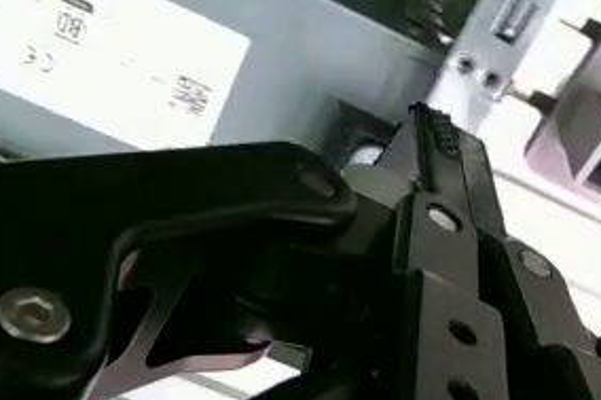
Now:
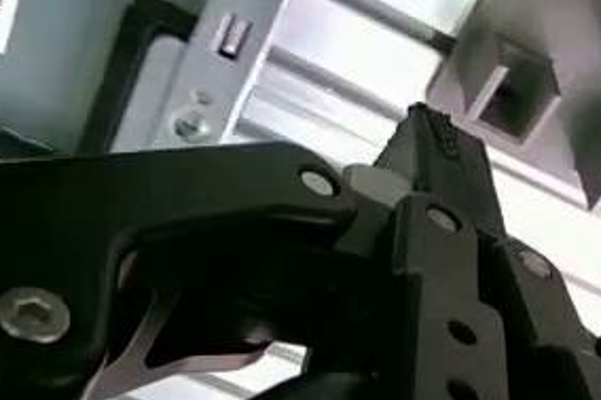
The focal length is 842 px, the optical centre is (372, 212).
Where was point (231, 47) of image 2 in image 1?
hidden
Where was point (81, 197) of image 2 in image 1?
on the gripper
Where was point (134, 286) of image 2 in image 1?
on the gripper
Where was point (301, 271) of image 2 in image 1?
on the gripper
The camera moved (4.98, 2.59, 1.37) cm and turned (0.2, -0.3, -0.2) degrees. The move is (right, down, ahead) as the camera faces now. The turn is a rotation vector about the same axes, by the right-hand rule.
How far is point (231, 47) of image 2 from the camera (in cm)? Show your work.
Same point in image 1: hidden, so can't triangulate
Estimated depth ≈ 19.8 cm
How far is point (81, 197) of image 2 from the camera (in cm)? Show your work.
Same point in image 1: it moves with the camera, so can't triangulate
Estimated depth ≈ 9.3 cm
